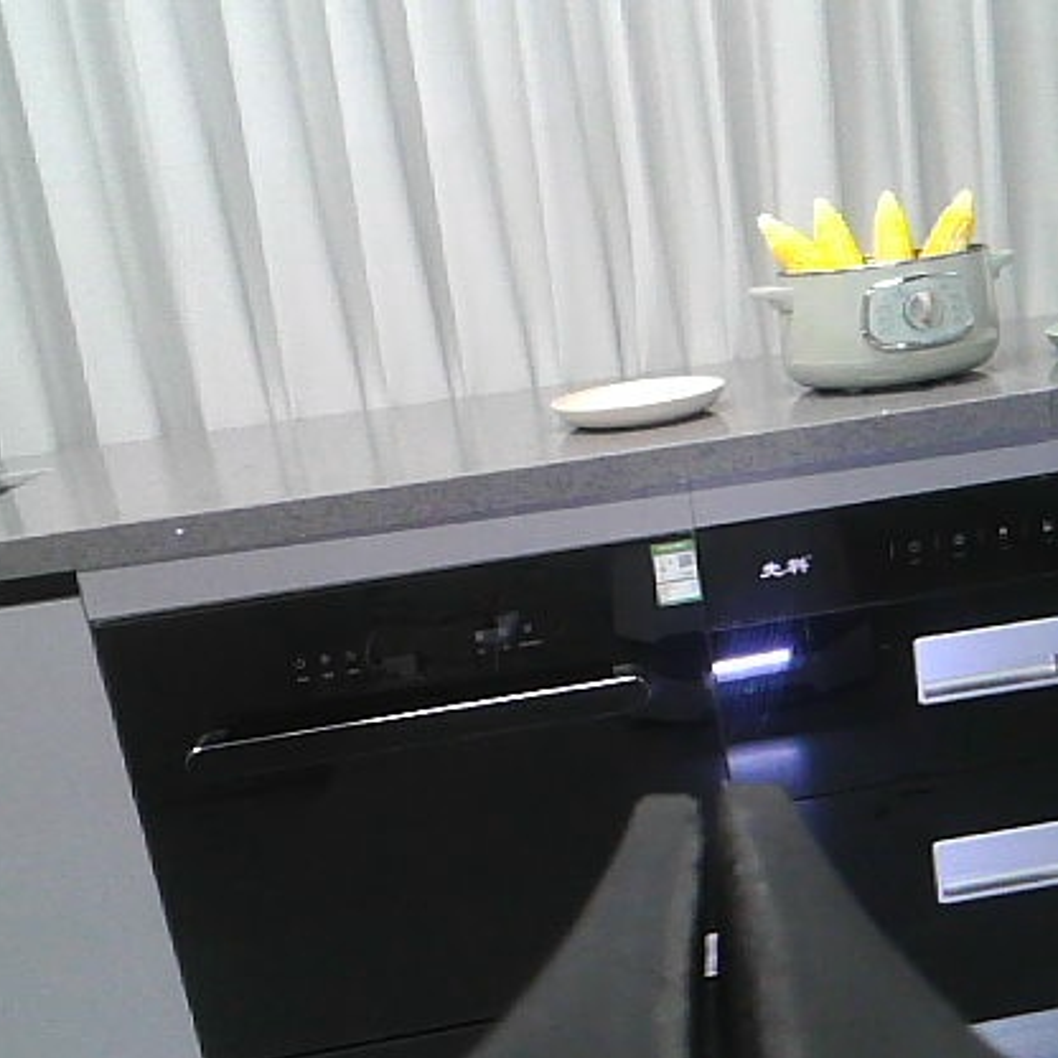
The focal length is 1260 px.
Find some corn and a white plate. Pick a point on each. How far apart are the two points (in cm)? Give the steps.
Corn: at (886, 235), depth ≈ 149.6 cm
White plate: at (637, 398), depth ≈ 147.2 cm
Gap across the image ≈ 35.1 cm
Depth gap = 149.6 − 147.2 = 2.4 cm
Straight-line distance = √(gap across the image² + depth gap²) = √(35.1² + 2.4²) = 35.2 cm
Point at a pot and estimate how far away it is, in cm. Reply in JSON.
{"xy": [899, 316], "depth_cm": 132.1}
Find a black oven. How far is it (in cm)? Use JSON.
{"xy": [405, 843], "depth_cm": 131.0}
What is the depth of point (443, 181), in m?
1.761
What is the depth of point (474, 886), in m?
1.333
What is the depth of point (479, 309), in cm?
181.0
